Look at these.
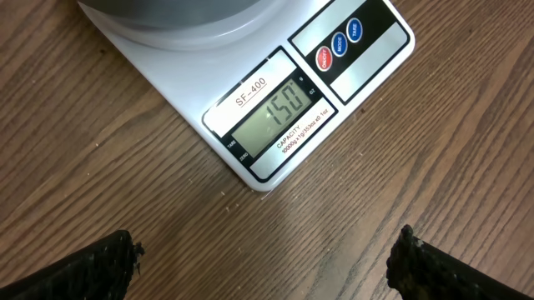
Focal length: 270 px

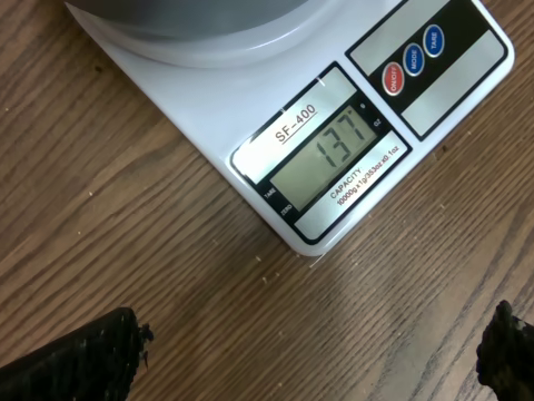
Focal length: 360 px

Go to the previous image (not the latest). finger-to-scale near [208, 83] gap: 10.5 centimetres.
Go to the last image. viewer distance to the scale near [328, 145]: 16.7 centimetres.
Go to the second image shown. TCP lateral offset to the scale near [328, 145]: 0.5 centimetres to the right.
